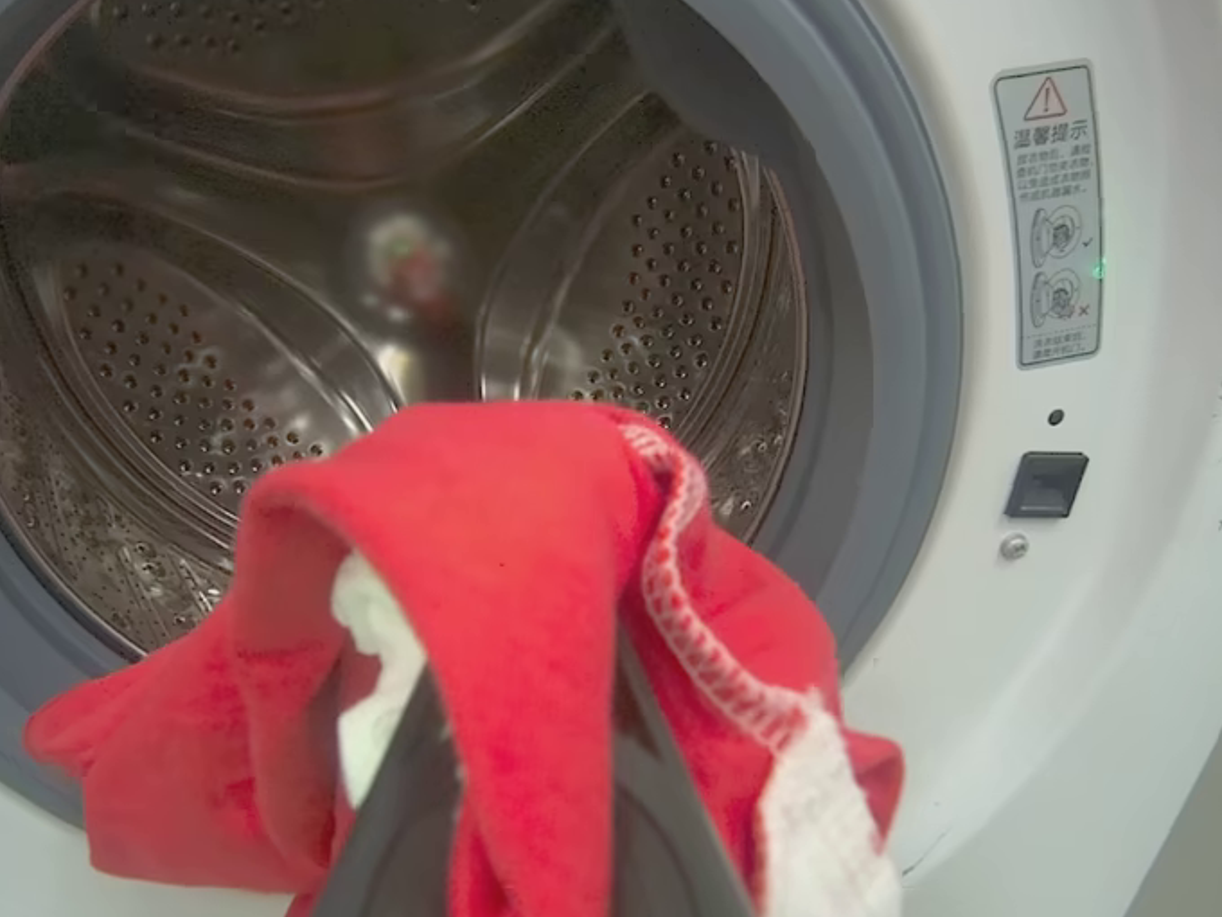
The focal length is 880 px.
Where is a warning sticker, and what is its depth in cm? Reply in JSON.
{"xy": [1043, 97], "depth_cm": 21.6}
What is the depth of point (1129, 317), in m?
0.246
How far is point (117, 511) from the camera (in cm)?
58.2
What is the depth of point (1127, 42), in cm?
20.9
